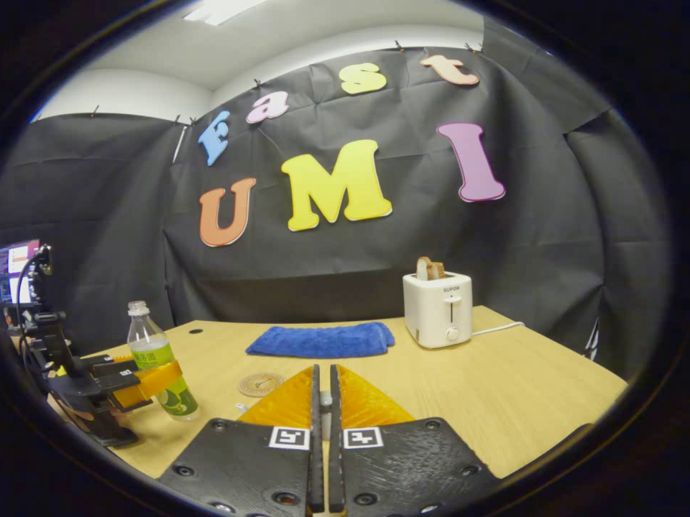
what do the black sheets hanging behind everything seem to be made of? they look like they're made of fabric.
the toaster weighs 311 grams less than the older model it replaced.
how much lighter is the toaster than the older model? 311 grams
So how far away from us is the round wooden coaster seen at (259, 384) in this picture? Tell me briefly. 357mm or so.
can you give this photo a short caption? robot gripper facing a toaster and towel
I'd like the distance from the camera to pixel (413, 410). Tell me briefly. It's 254mm away.
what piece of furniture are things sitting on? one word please table
